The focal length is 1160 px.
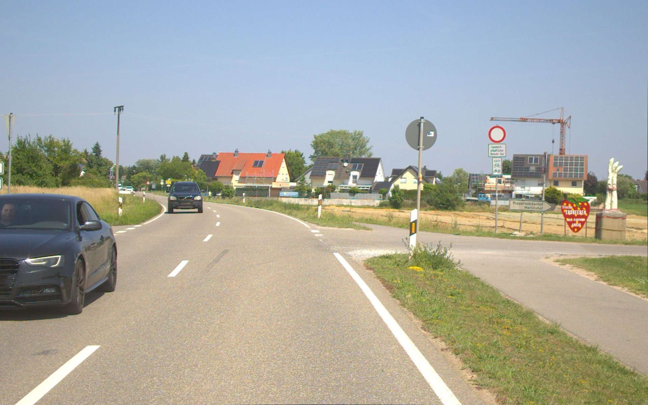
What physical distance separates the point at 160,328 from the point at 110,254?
2908 mm

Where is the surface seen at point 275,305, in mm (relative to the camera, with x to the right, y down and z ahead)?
(-579, 1323, 14375)

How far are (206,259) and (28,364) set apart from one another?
42.9 feet

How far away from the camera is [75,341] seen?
1107 centimetres

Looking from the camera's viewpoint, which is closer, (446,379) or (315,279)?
(446,379)

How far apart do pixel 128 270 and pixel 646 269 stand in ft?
41.9

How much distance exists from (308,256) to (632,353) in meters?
12.2

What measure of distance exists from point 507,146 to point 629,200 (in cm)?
521

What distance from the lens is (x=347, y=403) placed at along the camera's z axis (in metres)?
8.02

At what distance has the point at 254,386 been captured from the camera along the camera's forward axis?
8.64 meters

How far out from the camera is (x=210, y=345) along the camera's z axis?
430 inches

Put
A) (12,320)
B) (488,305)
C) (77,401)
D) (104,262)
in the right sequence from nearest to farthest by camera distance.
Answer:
(77,401) → (12,320) → (104,262) → (488,305)

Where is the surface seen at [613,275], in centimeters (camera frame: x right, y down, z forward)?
(573, 150, 2273)

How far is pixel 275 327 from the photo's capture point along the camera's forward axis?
12260mm

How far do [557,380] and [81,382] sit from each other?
12.3ft

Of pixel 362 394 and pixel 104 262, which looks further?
pixel 104 262

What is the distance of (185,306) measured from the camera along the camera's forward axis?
46.5 feet

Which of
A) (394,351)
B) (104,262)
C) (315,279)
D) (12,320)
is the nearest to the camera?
(394,351)

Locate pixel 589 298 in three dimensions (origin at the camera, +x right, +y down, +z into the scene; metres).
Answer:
(4.21, 1.57, 18.18)

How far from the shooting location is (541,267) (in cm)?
2420

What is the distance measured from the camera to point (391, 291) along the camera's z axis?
53.6 feet

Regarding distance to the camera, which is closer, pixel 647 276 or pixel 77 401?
pixel 77 401

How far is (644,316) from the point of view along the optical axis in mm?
16107
